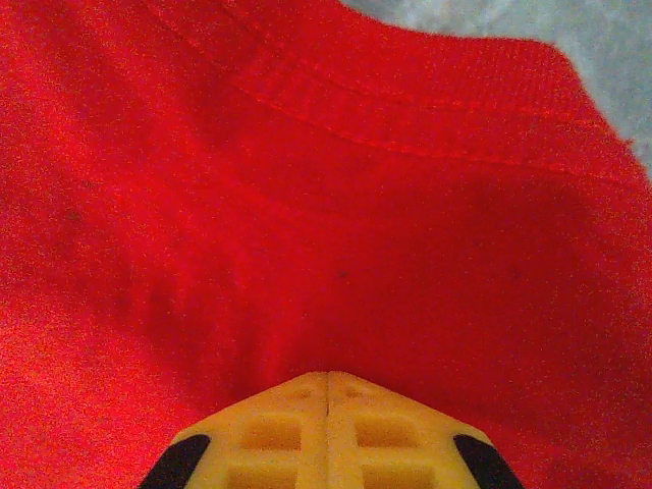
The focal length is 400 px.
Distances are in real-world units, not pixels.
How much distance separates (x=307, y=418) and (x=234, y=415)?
13 mm

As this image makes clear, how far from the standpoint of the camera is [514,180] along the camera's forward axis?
2.91 inches

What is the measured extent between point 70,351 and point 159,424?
2.9 cm

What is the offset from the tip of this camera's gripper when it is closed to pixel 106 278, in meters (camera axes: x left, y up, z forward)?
(0.055, 0.026, 0.004)

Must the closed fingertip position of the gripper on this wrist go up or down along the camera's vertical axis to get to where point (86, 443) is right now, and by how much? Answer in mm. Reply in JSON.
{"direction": "down", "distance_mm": 21}

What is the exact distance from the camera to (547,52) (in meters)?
0.069

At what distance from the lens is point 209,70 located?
81 millimetres

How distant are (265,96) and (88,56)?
39mm

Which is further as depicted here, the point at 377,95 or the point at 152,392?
the point at 152,392

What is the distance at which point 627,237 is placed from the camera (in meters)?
0.073

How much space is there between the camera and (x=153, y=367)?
10.0 cm

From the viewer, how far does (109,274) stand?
97 mm

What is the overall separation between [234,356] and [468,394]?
54mm

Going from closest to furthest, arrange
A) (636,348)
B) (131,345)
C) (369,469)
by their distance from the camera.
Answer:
1. (369,469)
2. (636,348)
3. (131,345)

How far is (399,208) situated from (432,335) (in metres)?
0.029

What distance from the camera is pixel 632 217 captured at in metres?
0.072

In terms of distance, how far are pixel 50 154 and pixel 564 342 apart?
120mm

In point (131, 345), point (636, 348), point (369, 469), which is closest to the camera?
point (369, 469)

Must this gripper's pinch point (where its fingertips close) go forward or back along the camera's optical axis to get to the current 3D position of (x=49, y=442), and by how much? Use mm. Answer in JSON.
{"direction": "forward", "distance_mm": 18}

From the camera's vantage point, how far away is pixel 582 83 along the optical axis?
7.0cm

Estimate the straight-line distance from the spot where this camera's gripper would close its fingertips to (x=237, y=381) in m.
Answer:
0.023

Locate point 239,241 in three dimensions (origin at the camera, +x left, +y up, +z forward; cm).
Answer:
(2.0, 0.0, 8.8)

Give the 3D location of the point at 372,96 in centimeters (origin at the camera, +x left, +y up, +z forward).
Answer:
(-0.8, 2.8, 7.8)

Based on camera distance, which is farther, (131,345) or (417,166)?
(131,345)

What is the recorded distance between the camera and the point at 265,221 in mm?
86

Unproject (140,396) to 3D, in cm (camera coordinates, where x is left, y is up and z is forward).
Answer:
(4.9, -4.0, 10.2)
